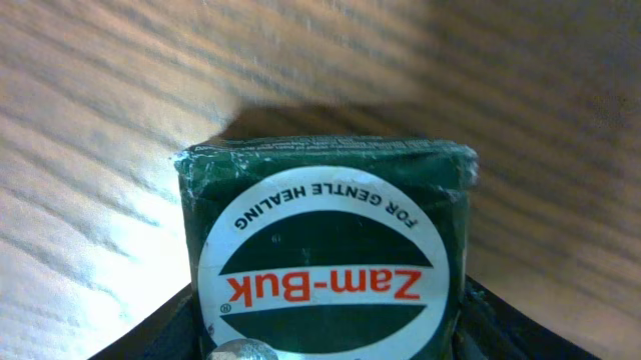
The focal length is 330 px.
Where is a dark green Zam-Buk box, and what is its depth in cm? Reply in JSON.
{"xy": [326, 215], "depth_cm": 6.5}
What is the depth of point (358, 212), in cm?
6.5
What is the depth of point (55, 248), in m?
0.10
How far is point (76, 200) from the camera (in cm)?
9.5
